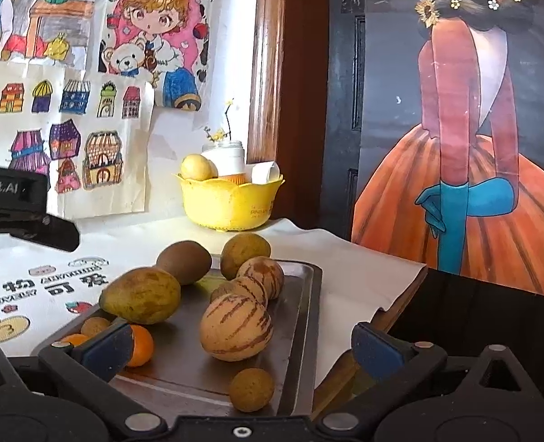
Pixel (359,45) appears at a camera distance of 77.8 cm.
Pixel (434,268) appears at a camera distance of 77.2 cm.
Pixel (434,371) appears at a camera distance of 7.3 cm.
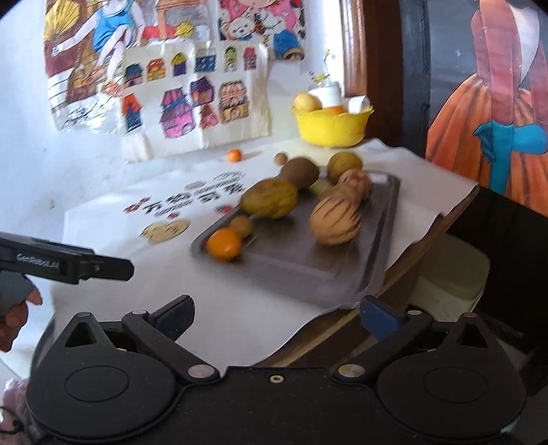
Pixel (463,217) appears at a camera distance of 67.8 cm.
Pixel (336,338) appears at a camera distance of 19.6 cm.
Pixel (172,234) appears at a camera distance of 32.0 cm.
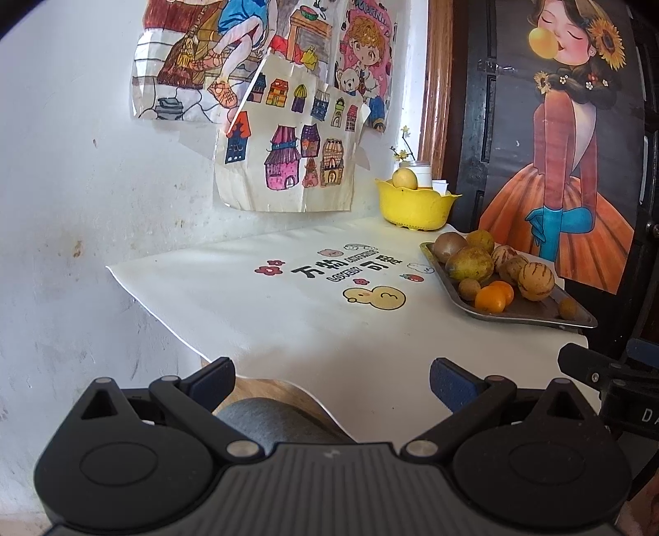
Pixel (328,102) appears at a camera distance of 51.6 cm.
Pixel (218,59) appears at a camera distance of 31.2 cm.
Pixel (195,290) appears at a camera distance of 27.3 cm.
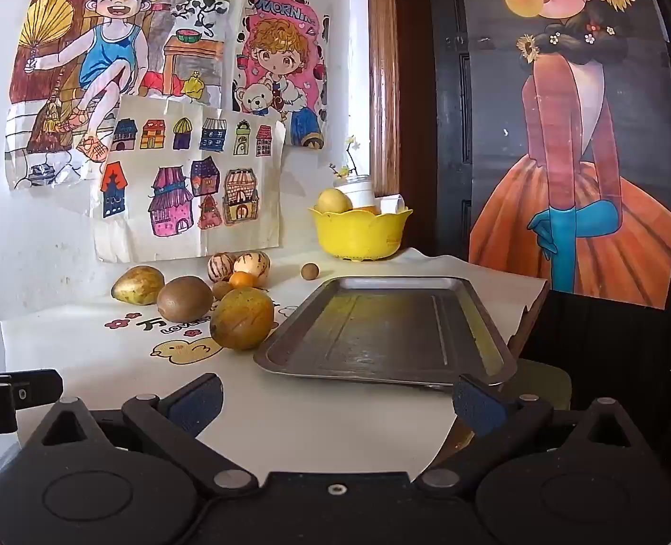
Pixel (201,136) appears at a camera distance of 53.1 cm.
Pixel (633,325) appears at a camera distance of 68.4 cm.
Pixel (575,260) appears at a camera distance of 75.8 cm.
